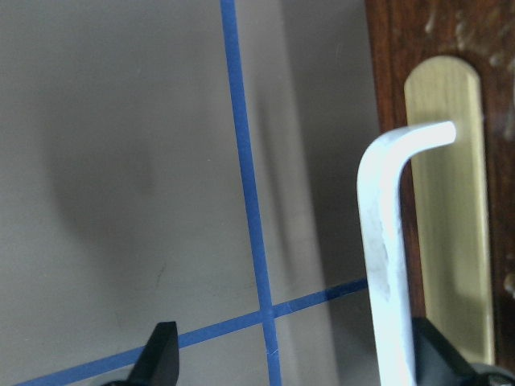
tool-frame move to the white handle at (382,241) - right by 3.1 cm, up by 4.4 cm and back by 2.3 cm
